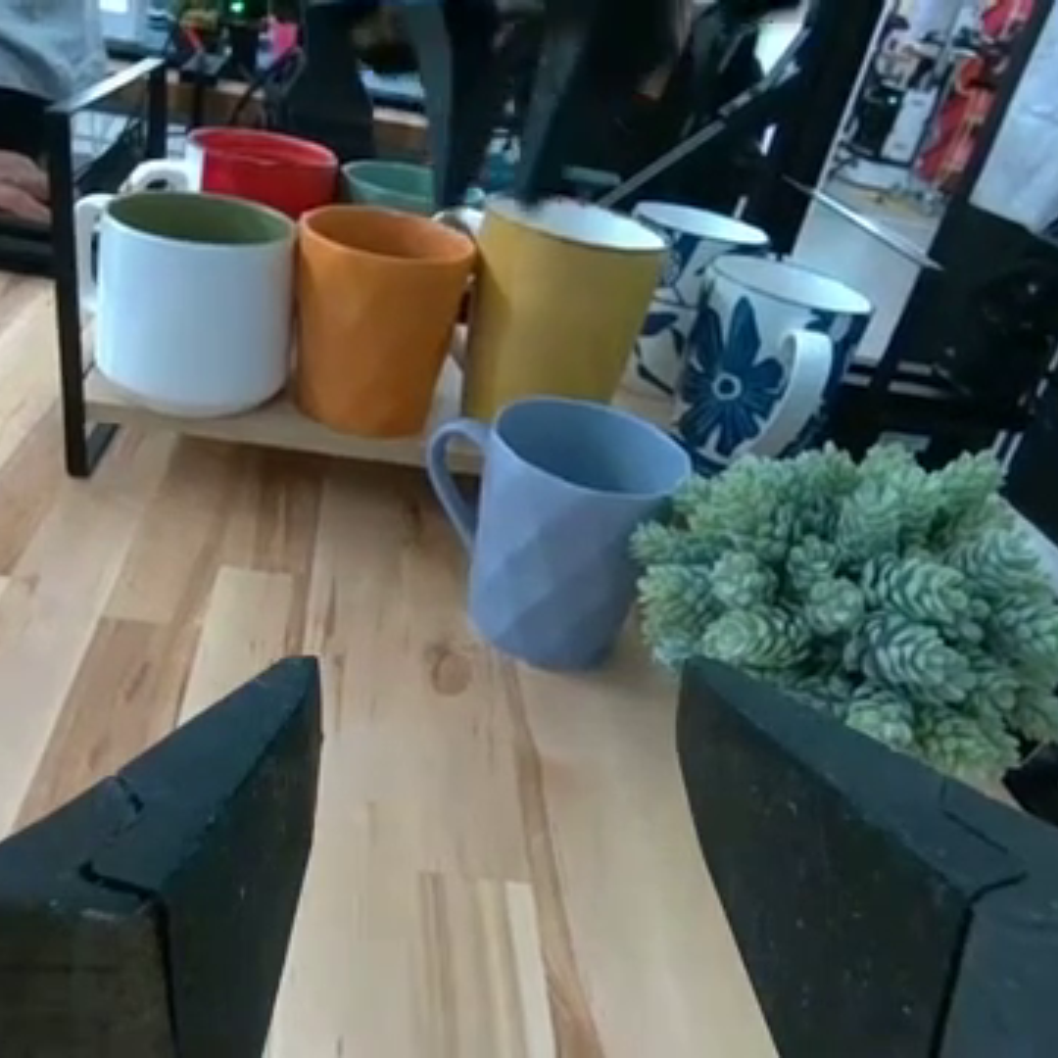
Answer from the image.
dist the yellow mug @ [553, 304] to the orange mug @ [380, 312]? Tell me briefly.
Approximately 84mm.
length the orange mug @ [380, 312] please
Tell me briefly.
Roughly 124mm.
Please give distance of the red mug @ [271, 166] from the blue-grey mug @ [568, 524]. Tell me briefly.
The distance is about 303mm.
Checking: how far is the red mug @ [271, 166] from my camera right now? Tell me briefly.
Estimated at 551mm.
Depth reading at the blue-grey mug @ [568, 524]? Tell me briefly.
I'd estimate 391mm.
